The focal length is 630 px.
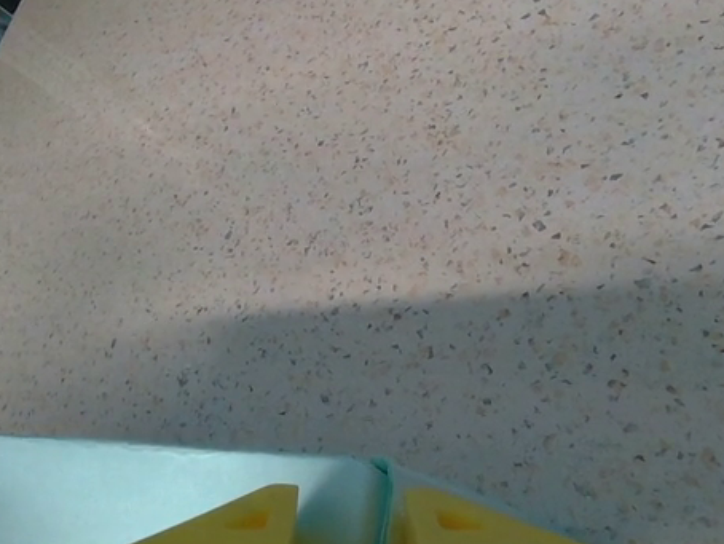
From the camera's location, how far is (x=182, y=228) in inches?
12.87

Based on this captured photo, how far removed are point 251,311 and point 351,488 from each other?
0.188m

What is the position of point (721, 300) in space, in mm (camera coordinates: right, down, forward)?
(98, 8, 172)

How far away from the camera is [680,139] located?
0.651 ft

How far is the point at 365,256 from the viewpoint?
24.9cm

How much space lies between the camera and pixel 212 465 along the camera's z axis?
4.28 inches

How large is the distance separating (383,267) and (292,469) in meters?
0.149

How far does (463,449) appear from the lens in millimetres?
194

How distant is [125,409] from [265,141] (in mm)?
149

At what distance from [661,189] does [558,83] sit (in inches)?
2.41

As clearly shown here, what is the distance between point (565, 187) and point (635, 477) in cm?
9.6

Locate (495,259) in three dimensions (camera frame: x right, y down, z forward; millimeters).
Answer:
(46, -4, 217)

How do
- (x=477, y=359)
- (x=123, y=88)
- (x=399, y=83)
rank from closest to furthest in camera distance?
(x=477, y=359) < (x=399, y=83) < (x=123, y=88)

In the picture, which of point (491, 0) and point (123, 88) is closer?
point (491, 0)

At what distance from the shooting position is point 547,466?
17.8 cm

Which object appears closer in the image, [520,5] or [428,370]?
[428,370]

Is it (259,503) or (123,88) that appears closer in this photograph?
(259,503)

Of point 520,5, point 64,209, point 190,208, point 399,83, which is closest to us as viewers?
point 520,5

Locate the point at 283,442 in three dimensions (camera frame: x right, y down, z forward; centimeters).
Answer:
(-3.0, 6.4, 23.3)

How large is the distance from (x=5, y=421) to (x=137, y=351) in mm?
111

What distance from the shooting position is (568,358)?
7.42 inches

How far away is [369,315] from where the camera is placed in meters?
0.236

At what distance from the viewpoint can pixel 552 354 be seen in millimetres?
191
